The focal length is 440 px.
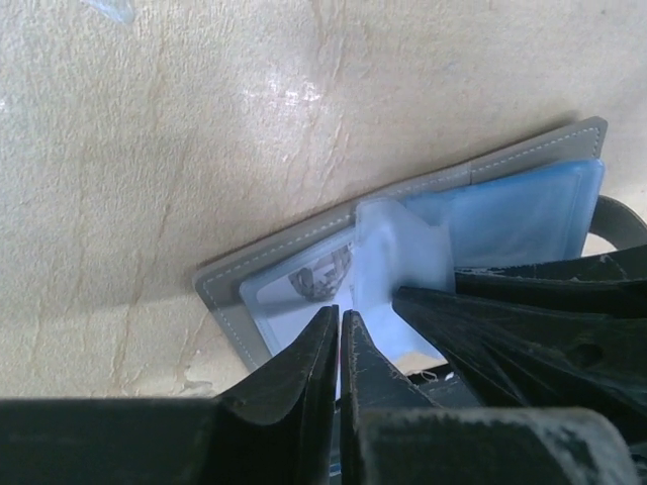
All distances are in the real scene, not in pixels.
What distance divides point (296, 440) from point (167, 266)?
9.1 centimetres

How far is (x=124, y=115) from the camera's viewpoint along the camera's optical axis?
0.356ft

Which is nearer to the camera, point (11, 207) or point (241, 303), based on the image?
point (11, 207)

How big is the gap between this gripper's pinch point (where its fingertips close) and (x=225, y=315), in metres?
0.042

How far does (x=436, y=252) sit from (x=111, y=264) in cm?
10.5

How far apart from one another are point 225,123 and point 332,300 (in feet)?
0.265

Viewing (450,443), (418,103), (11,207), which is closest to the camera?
(450,443)

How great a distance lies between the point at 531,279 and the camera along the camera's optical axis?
0.138 metres

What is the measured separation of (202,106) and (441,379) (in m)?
0.199

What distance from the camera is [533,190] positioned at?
0.538 feet

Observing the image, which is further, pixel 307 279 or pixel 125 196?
pixel 307 279

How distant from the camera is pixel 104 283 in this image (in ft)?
0.442

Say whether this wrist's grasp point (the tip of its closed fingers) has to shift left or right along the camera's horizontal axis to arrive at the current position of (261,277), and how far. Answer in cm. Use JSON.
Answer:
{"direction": "left", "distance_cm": 2.7}

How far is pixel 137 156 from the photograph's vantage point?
4.55 inches

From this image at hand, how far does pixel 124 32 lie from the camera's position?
0.098m

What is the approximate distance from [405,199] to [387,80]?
0.145ft

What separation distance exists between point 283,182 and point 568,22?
106mm

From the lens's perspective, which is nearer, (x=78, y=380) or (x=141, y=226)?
(x=141, y=226)

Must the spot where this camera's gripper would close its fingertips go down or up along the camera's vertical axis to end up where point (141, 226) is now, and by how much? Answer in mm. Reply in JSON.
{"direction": "up", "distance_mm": 30}

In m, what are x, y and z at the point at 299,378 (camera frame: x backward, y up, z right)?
(-0.087, -0.027, -0.005)

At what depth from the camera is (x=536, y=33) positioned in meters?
0.133

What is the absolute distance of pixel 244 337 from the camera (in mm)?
168

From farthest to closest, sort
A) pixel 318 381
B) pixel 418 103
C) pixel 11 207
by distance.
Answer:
pixel 418 103 → pixel 11 207 → pixel 318 381

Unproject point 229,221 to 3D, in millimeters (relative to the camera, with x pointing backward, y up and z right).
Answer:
(-137, 6, -28)

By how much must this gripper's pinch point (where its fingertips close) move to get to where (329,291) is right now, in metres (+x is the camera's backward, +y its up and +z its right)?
(-0.019, 0.007, -0.003)

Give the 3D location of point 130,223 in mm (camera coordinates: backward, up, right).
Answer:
(-126, 5, -53)

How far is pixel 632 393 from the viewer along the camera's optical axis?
0.101 m
